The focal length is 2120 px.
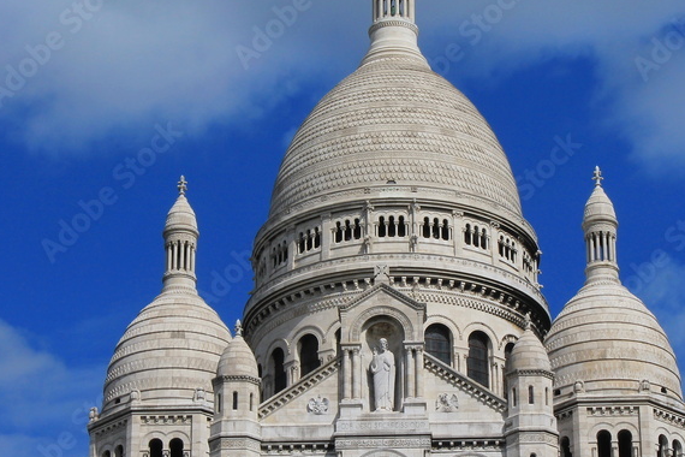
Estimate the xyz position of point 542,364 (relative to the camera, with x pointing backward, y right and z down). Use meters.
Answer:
(-74.69, 7.06, 4.81)

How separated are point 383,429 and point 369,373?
2.81 metres

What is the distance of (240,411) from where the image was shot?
73.8 meters

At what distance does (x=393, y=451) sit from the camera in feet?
240

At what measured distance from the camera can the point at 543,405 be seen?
73.9 m

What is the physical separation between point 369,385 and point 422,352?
2.45m

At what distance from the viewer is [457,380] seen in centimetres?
7579

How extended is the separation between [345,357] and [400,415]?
3.17 meters

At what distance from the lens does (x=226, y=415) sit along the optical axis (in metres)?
73.7

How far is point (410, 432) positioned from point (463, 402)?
270 centimetres

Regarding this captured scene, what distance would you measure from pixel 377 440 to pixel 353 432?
0.88m

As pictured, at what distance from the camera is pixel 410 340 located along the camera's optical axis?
77.2 m

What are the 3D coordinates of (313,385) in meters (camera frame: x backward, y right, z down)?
(-75.75, -1.05, 5.61)

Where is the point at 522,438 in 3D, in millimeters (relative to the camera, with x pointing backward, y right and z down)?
(-72876, 6184, 7222)

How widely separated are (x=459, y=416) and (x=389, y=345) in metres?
4.77

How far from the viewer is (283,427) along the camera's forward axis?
74.3 meters

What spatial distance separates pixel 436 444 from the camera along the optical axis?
242ft

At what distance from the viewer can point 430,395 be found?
75.6 metres
